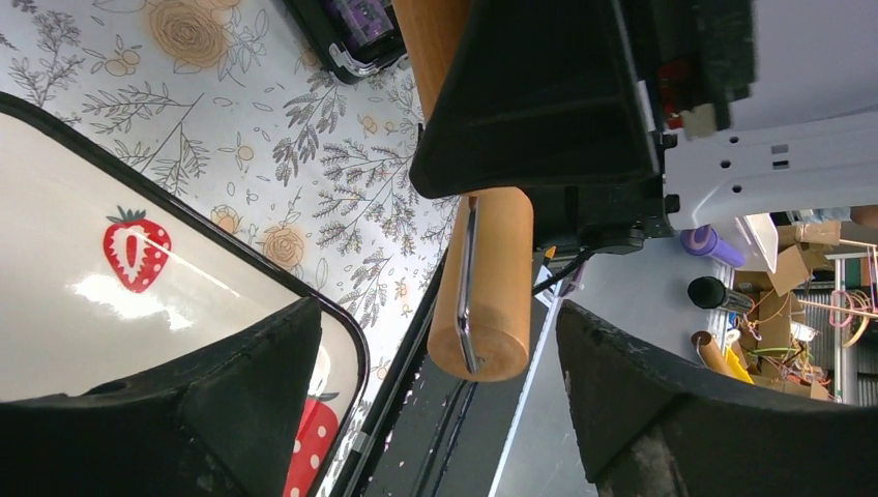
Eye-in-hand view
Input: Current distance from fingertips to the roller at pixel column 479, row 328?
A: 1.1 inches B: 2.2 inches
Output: A: 1.1 inches
